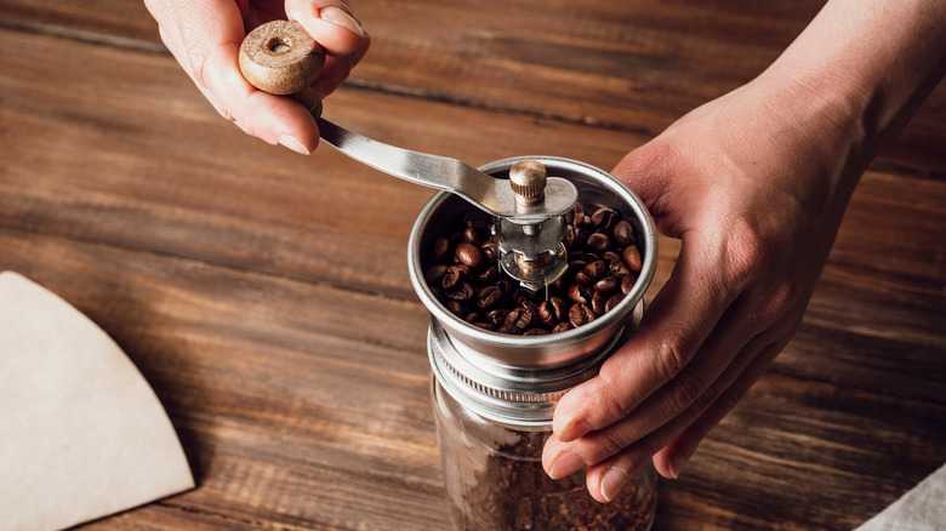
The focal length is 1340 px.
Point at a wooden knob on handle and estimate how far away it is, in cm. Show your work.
Pixel: (283, 62)
Edges: (250, 32), (320, 101)
Apparent size = sqrt((320 - 250)^2 + (101 - 32)^2) = 98 px
Actual size: about 3.2 cm
Depth = focal length * actual size / apparent size = 1340 * 3.2 / 98 = 43.8 cm
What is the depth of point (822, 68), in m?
0.517
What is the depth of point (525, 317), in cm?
45.7
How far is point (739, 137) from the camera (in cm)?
50.1
